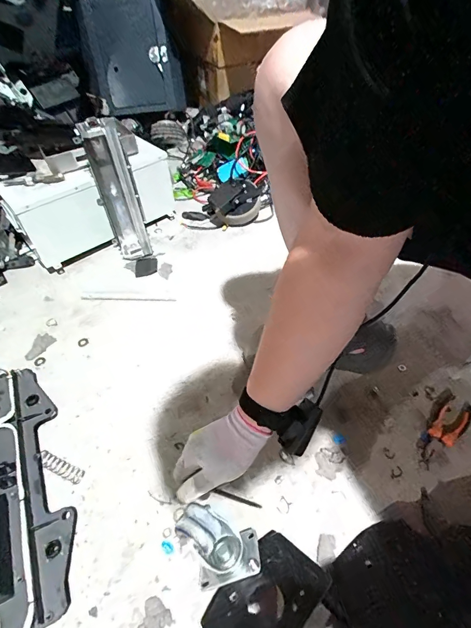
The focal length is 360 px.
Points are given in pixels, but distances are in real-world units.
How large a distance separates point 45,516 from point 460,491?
0.676 metres

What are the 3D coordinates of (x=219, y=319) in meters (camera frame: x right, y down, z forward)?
(-0.039, 0.013, 0.876)

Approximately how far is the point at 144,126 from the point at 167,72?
252mm

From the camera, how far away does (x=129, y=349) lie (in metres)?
0.818

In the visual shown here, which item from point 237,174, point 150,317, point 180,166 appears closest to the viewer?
point 150,317

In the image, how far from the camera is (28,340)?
82.6 centimetres

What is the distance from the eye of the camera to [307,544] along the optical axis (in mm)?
556

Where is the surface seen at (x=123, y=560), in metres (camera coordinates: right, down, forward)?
(-0.175, 0.384, 0.555)

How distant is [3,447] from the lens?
63.7cm

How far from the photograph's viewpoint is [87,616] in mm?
511

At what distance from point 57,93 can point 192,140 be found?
0.482 meters

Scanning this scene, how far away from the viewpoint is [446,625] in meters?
0.435

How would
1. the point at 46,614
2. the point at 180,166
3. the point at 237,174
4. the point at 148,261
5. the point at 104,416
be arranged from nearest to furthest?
the point at 46,614, the point at 104,416, the point at 148,261, the point at 237,174, the point at 180,166

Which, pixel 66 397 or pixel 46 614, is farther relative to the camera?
pixel 66 397

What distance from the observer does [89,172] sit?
92.1 centimetres

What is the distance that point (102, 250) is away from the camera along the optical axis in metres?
1.022

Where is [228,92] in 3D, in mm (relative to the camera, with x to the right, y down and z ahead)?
(-29, -906, 1459)

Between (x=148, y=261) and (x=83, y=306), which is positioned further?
(x=148, y=261)

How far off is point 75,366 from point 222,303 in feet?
1.220

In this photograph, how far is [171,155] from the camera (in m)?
1.351

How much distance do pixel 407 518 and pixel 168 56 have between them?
1.691 meters

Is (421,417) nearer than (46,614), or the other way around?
(46,614)

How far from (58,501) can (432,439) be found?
0.665 m
